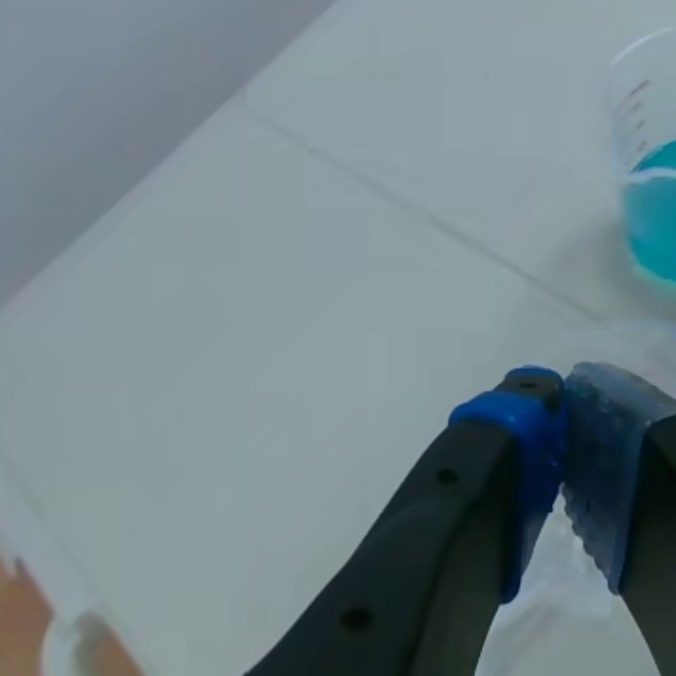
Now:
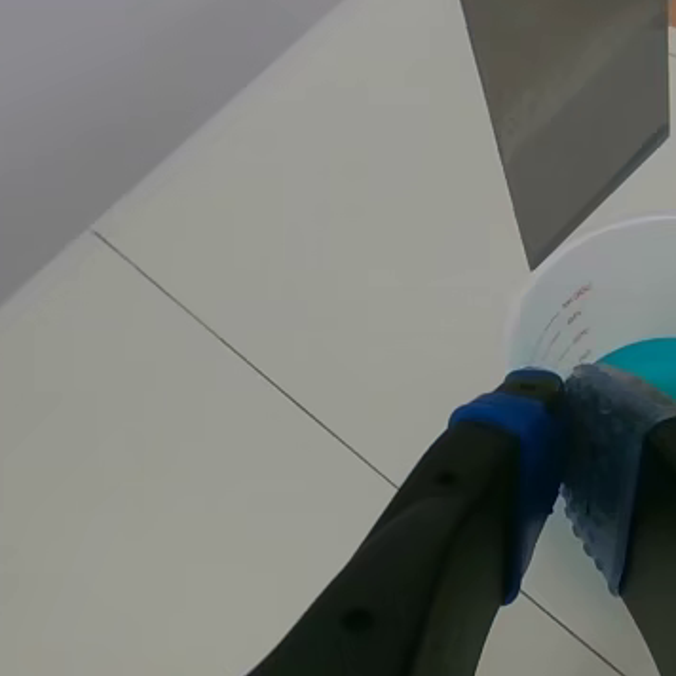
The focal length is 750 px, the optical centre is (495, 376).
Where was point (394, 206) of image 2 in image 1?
[484, 68]
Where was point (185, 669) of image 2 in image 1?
[341, 391]
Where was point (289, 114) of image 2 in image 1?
[390, 6]
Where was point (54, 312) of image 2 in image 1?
[206, 163]
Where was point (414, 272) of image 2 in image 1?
[504, 114]
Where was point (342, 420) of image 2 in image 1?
[452, 219]
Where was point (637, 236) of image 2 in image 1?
out of view
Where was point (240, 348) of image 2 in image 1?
[365, 177]
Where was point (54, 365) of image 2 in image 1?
[211, 200]
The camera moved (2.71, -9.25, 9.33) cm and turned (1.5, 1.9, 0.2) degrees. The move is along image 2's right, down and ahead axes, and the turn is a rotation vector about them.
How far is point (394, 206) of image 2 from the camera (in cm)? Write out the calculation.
Same point in image 1: (484, 68)
Lens distortion: small
With the camera's turn undone = (484, 68) rotated by (-1.5, -1.9, -0.2) degrees = (458, 90)
Parallax in y = 90 - 206 = -116 px
Pixels from centre = 90 - 376 = -286 px
Depth = (focal length × move down - pixels from centre × move ahead) / parallax = (750 × (-9.25) - (-286) × 9.33) / (-116) = (-6937.5 - (-2668.38)) / (-116) = -4269.12 / (-116) = 36.8 cm
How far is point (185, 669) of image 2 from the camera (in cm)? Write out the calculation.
Same point in image 1: (341, 391)
Lens distortion: small
With the camera's turn undone = (341, 391) rotated by (-1.5, -1.9, -0.2) degrees = (315, 411)
Parallax in y = 411 - 669 = -258 px
Pixels from centre = 411 - 376 = 35 px
Depth = (focal length × move down - pixels from centre × move ahead) / parallax = (750 × (-9.25) - 35 × 9.33) / (-258) = (-6937.5 - 326.55) / (-258) = -7264.05 / (-258) = 28.2 cm
